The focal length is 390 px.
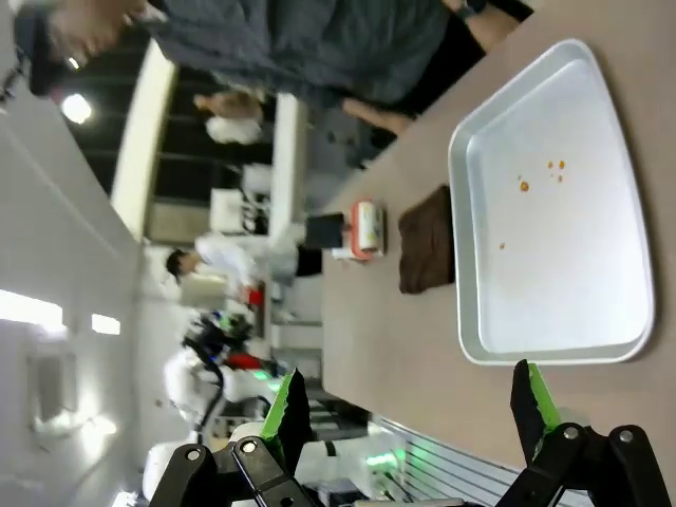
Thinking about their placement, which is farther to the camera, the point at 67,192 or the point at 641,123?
the point at 67,192

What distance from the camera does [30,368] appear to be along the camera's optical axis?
2.09 meters

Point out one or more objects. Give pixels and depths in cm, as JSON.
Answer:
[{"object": "silver tray", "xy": [457, 211], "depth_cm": 55.0}]

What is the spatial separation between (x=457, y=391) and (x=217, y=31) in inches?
29.01

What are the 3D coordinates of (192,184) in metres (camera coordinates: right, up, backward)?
(-2.355, 1.364, -6.133)

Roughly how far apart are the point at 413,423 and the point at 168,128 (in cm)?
662.5

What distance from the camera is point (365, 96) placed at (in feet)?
2.50

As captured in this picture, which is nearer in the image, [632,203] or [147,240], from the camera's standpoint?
[632,203]

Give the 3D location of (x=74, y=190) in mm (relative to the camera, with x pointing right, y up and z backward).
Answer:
(-2305, 666, -2873)

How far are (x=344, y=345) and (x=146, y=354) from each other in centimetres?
524.9

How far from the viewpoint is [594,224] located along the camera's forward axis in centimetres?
33.7

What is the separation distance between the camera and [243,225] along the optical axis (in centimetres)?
520.9

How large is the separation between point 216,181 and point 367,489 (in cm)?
609.4

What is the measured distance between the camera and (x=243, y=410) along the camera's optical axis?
2.91 metres

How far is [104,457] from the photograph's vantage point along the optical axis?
3.47 meters

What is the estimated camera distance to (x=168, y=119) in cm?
596.0

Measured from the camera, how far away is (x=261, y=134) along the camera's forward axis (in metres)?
5.24

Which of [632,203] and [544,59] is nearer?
[632,203]
